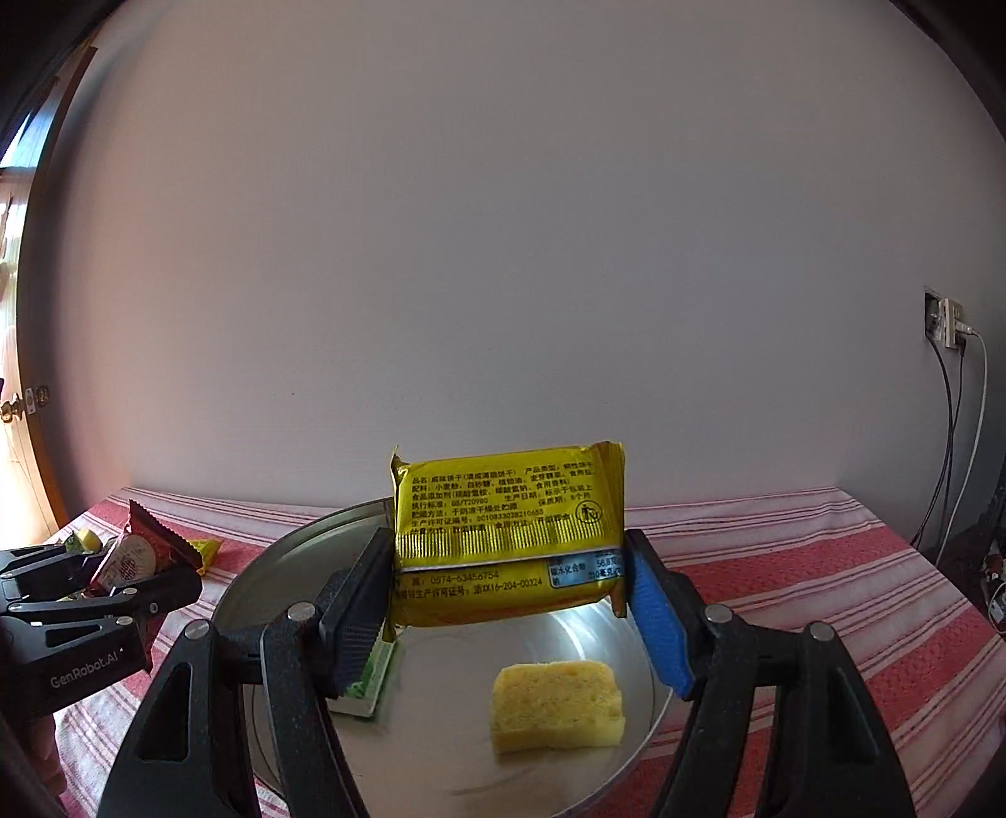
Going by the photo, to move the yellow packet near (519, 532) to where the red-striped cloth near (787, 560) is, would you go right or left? right
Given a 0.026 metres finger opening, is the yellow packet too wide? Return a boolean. true
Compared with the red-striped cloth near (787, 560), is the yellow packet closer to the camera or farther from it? closer
